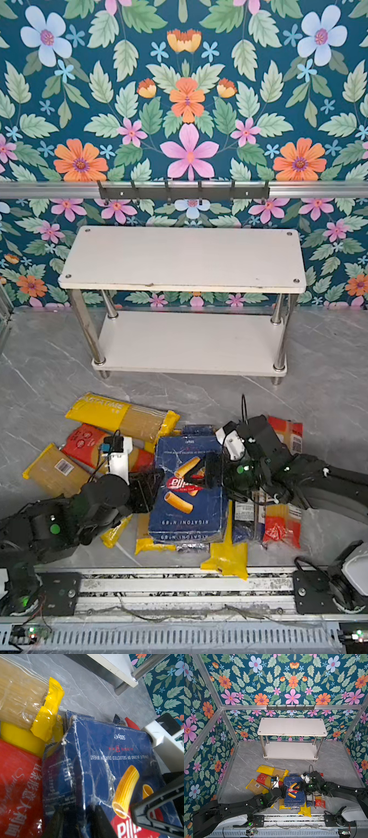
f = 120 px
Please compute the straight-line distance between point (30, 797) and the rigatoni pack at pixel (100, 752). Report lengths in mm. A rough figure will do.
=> I'd say 72 millimetres.
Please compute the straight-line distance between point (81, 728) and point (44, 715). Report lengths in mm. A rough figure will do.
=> I'd say 65 millimetres.
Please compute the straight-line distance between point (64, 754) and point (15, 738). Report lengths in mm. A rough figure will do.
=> I'd say 82 millimetres.
